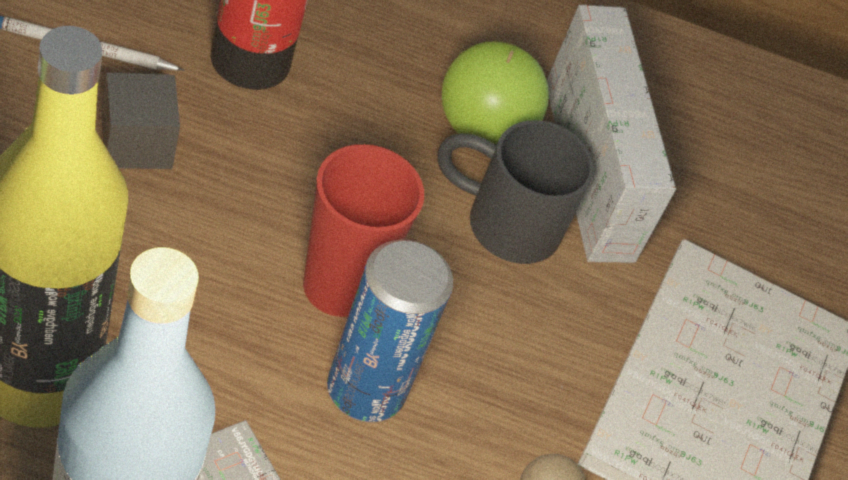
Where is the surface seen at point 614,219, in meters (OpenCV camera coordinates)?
(0.131, -0.014, 1.195)

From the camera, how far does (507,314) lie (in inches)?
46.84

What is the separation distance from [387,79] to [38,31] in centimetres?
25.6

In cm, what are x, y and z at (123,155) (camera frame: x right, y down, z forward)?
(-20.4, -5.7, 117.8)

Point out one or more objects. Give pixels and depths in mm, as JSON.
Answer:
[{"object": "can", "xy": [389, 329], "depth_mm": 1026}, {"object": "box", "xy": [611, 133], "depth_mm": 1193}]

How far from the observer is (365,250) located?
1.08m

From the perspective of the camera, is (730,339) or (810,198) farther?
(810,198)

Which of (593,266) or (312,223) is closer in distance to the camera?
(312,223)

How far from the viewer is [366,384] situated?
1.07 m

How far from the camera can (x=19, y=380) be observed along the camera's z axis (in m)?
1.02

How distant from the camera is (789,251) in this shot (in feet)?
4.21

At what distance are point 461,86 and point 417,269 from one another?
0.800ft

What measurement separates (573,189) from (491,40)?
0.18 meters

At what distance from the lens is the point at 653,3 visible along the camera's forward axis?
1.64 meters

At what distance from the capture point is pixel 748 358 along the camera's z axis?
3.914ft

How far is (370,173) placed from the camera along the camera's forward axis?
1.12 metres

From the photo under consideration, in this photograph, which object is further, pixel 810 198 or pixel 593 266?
pixel 810 198

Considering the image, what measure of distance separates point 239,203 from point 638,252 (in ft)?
0.93
